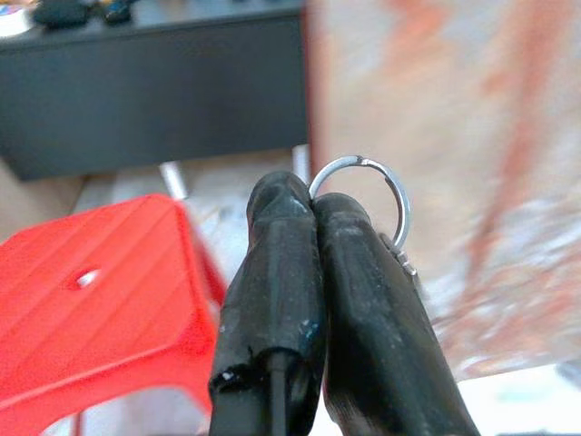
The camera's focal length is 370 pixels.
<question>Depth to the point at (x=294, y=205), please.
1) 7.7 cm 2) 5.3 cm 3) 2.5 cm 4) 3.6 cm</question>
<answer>1</answer>
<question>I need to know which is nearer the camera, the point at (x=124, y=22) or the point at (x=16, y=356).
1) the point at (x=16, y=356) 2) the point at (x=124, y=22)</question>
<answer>1</answer>
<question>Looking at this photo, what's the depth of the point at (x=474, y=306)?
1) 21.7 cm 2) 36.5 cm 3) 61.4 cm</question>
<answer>2</answer>
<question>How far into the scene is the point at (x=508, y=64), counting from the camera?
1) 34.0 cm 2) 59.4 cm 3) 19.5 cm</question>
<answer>3</answer>
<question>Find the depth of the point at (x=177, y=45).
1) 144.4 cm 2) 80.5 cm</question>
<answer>2</answer>
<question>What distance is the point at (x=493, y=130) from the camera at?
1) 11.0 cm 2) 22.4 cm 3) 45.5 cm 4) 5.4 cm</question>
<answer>2</answer>
